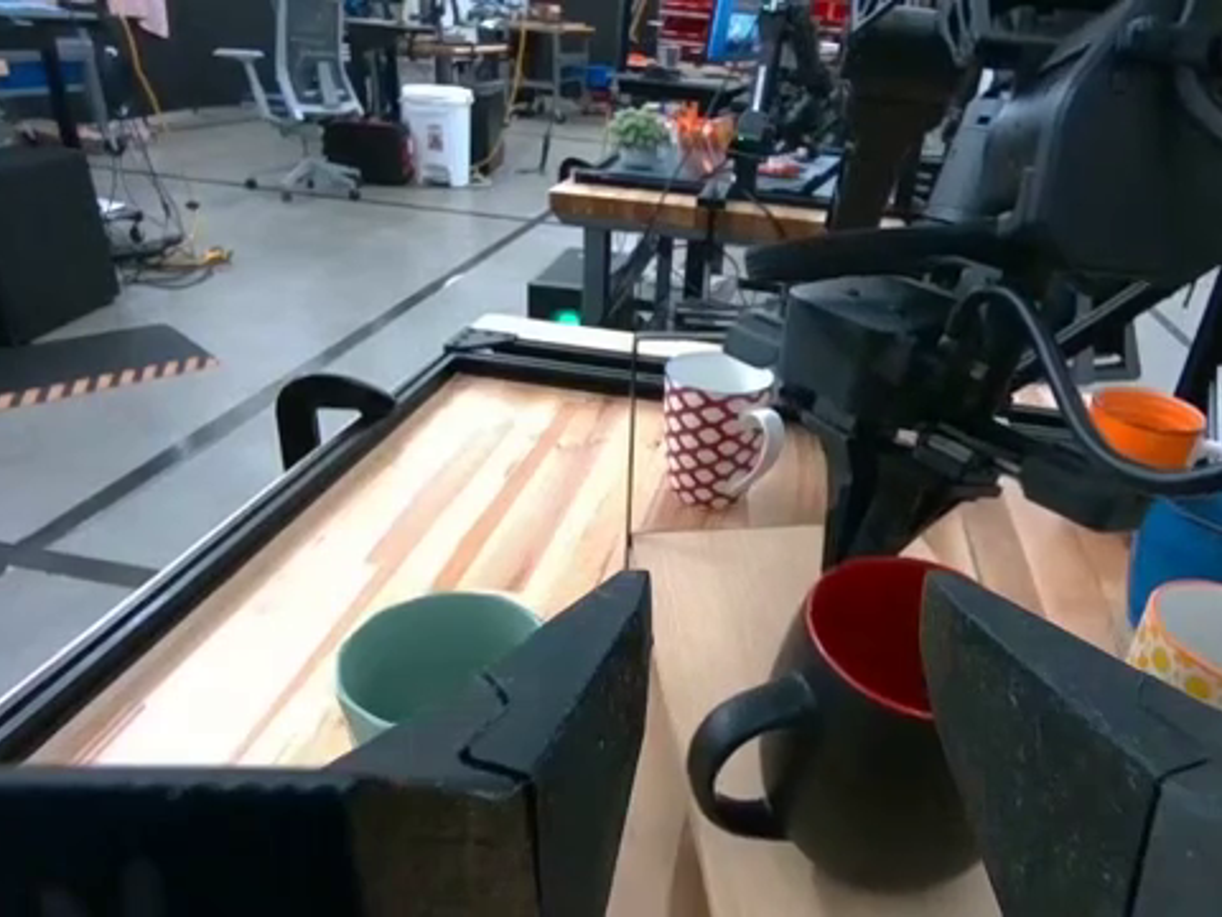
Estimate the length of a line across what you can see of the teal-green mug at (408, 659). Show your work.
True span ≈ 8.5 cm
Edge pixels: (337, 692), (525, 606)
Span in pixels = √((525 - 337)² + (692 - 606)²) = 207 px
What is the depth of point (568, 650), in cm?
7.9
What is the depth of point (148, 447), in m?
2.41
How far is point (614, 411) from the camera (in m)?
0.81
